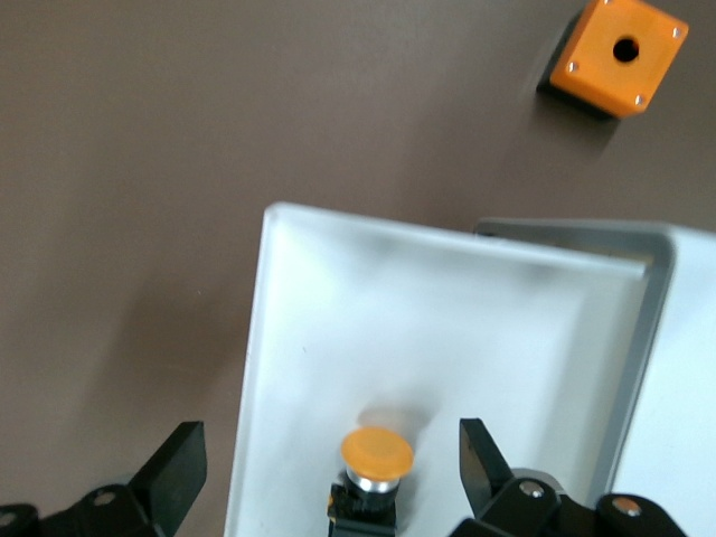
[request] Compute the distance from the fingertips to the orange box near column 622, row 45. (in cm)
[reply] about 39.1 centimeters
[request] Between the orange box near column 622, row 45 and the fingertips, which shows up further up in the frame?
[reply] the orange box near column 622, row 45
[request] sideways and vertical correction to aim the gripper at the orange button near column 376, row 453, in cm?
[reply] 2.0 centimeters to the right / 4.2 centimeters down
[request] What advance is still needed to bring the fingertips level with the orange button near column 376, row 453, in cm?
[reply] about 5.6 centimeters
